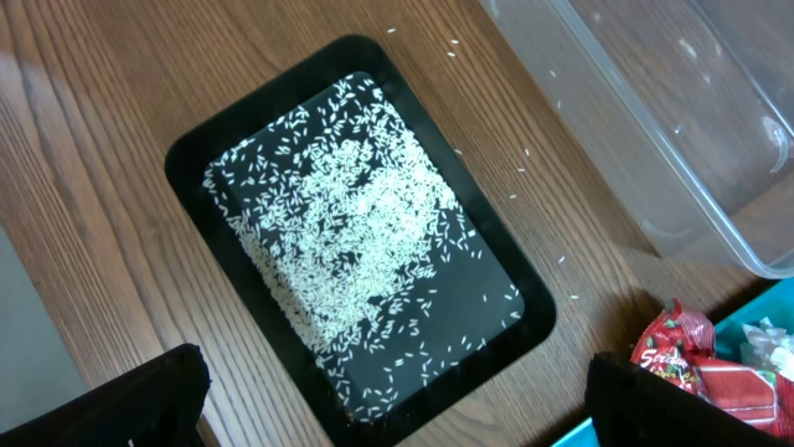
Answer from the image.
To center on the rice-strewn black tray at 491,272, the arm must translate right.
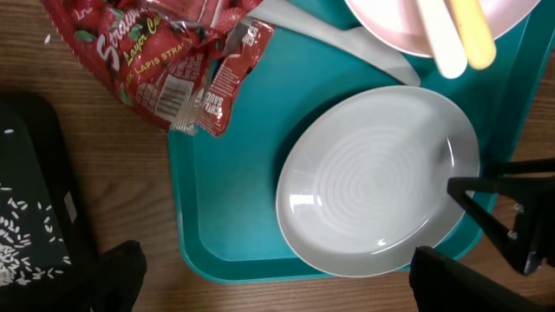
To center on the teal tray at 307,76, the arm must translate right.
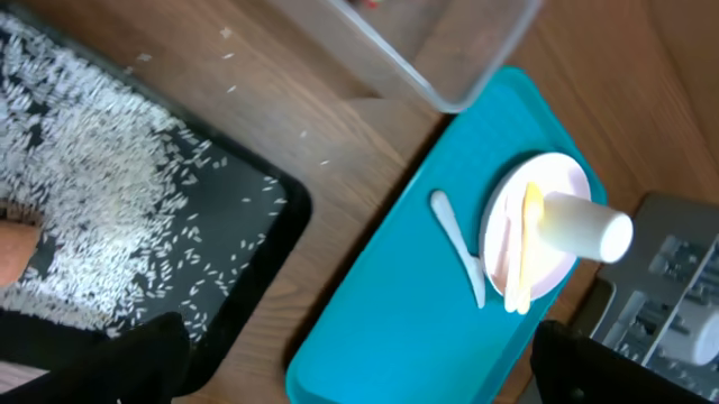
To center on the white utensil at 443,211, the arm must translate right.
